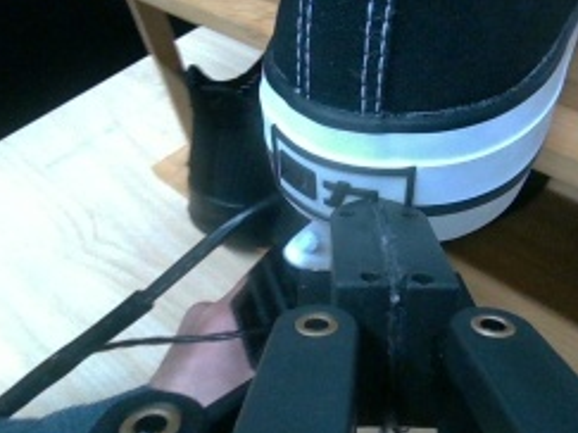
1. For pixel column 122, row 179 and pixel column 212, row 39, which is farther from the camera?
pixel column 212, row 39
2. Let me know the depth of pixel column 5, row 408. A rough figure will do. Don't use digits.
twenty-four centimetres
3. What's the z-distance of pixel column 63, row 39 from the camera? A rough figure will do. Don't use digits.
sixty-one centimetres
